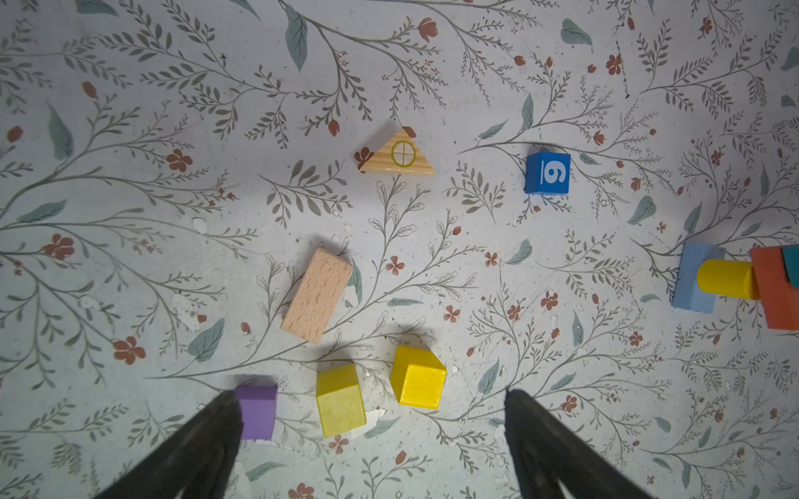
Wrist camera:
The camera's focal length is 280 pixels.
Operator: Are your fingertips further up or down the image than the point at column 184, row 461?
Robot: Up.
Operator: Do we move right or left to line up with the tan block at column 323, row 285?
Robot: Left.
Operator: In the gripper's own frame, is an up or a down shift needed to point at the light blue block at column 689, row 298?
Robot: Down.
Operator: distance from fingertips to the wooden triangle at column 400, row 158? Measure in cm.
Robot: Roughly 15.7 cm.
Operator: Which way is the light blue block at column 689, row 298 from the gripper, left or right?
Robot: Right.
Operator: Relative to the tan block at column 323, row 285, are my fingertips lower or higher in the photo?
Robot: Lower.
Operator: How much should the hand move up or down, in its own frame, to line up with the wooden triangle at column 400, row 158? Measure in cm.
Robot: Up by 5.0 cm.
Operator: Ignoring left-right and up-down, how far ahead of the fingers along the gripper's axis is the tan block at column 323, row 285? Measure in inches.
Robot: Roughly 4.2 in.
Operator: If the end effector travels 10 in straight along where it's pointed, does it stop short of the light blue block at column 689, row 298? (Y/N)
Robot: N.
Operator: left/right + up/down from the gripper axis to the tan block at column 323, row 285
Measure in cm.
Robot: Left by 3.6 cm, down by 2.5 cm.
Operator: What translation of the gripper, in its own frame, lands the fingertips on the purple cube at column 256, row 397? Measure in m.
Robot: Left by 0.083 m, down by 0.090 m, forward by 0.073 m.
